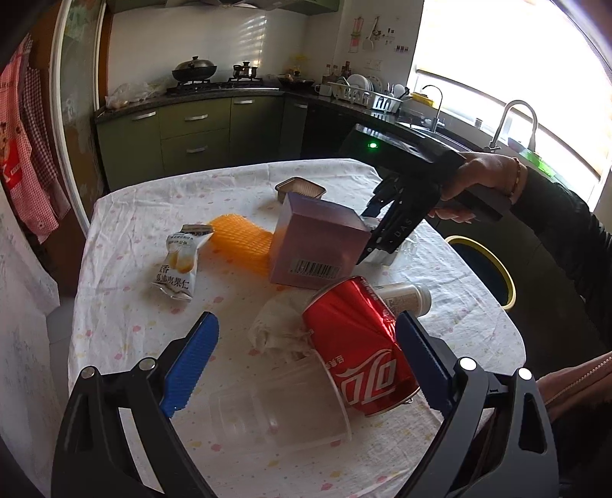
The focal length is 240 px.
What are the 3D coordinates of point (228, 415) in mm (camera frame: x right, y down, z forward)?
(-62, 135, 154)

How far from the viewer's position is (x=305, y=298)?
23.0cm

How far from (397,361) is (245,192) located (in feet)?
1.18

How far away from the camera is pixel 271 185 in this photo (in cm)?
43.0

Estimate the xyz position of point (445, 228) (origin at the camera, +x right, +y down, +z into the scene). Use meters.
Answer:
(0.586, -0.097, 0.842)

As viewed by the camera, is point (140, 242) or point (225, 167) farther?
point (225, 167)

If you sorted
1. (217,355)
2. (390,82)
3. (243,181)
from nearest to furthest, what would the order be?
(217,355) < (243,181) < (390,82)

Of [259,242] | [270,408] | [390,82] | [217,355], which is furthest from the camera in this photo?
[390,82]

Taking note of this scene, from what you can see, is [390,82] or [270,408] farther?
[390,82]

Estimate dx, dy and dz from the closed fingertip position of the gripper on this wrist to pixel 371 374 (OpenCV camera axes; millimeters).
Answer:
(49, 53, 18)

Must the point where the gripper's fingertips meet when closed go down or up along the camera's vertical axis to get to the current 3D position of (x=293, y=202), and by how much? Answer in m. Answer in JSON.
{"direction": "up", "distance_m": 0.078}

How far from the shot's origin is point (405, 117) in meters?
1.20

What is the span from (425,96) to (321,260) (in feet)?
5.01

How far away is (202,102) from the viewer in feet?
3.66

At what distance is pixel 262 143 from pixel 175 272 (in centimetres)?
154.1

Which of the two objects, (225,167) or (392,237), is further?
(225,167)

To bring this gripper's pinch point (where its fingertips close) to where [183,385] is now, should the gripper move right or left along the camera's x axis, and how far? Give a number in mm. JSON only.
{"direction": "left", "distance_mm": 46}

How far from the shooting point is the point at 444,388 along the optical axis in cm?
6.2

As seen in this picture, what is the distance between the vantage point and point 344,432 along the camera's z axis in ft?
0.51

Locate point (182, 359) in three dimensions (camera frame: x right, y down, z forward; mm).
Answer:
(-46, 41, 75)

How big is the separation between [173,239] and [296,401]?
21.4 cm

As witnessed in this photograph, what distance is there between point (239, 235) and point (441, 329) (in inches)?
10.77

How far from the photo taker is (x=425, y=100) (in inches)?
43.49

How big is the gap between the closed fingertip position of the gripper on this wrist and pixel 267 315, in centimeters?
8.6

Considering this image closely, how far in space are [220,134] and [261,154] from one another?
1.187 feet

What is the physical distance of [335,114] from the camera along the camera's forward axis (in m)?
1.12

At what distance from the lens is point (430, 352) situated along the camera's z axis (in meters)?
0.08
